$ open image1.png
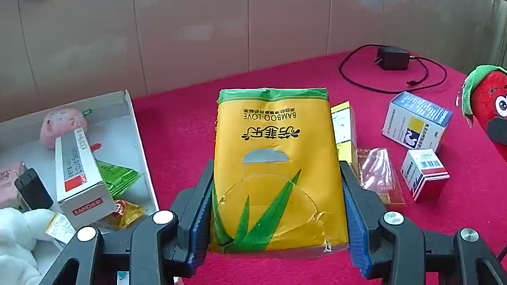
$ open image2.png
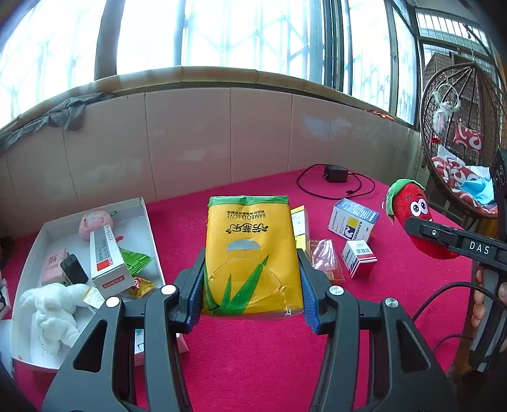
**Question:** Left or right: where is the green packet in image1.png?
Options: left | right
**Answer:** left

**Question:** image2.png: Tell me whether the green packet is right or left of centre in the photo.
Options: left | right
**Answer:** left

